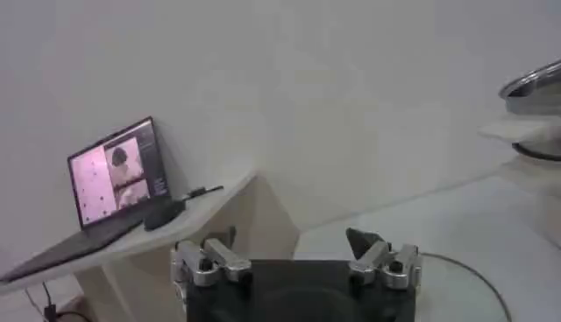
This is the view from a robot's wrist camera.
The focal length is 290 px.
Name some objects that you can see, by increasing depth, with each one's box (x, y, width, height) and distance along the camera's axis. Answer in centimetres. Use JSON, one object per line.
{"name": "metal pot lid", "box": [499, 60, 62, 40], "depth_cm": 41.9}
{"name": "black computer mouse", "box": [144, 200, 42, 31], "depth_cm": 55.6}
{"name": "black laptop", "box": [0, 117, 171, 166], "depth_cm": 85.6}

